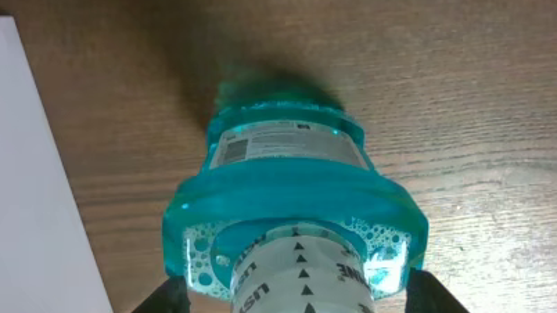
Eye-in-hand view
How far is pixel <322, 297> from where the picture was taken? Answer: Approx. 8.6 cm
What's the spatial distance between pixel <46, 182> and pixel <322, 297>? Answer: Approx. 19.6 cm
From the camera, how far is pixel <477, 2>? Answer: Approx. 22.7 cm
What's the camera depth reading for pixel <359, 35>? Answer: Approx. 23.2 cm
